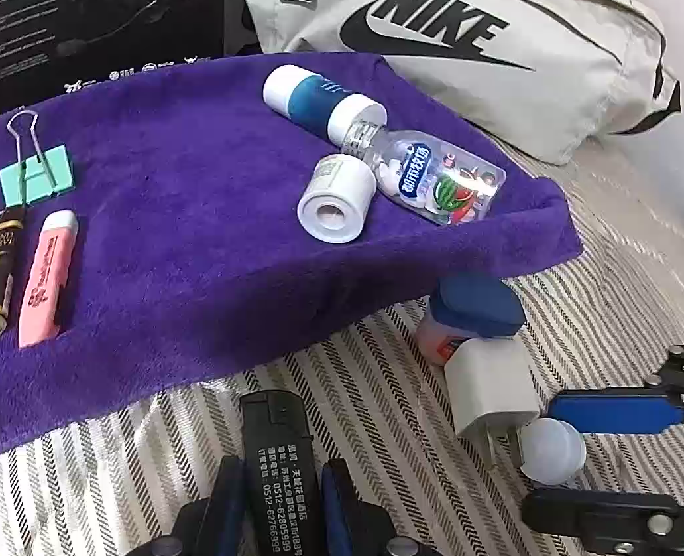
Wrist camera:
**Question:** what's the real distance the spot at pixel (241, 314) to the spot at pixel (254, 103)
[centimeters] A rough figure will do. Spell it out.
**Answer:** Twenty centimetres

**Question:** What depth would a depth sensor at the camera report for the spot at pixel (207, 537) (centimeters)? A rough figure will do. Spell it out.
**Answer:** Seven centimetres

**Question:** How far does the spot at pixel (510, 191) lie from the point of view of this shot (centimeters)? A rough figure will do. Spell it out.
**Answer:** Twenty-one centimetres

**Question:** Say the depth of the spot at pixel (241, 314). [centimeters] A rough figure will do. Spell it out.
**Answer:** Twelve centimetres

**Question:** How much farther into the scene does the spot at pixel (537, 313) lie than the spot at pixel (285, 304) (centimeters)? A rough figure will do. Spell it out.
**Answer:** Six centimetres

**Question:** Now find how far the spot at pixel (537, 313) is from the spot at pixel (260, 184). [centimeters] A rough figure will do. Spell it out.
**Answer:** Fifteen centimetres

**Question:** Would you say the spot at pixel (260, 184) or the spot at pixel (254, 103) is farther from the camera?
**Answer:** The spot at pixel (254, 103)

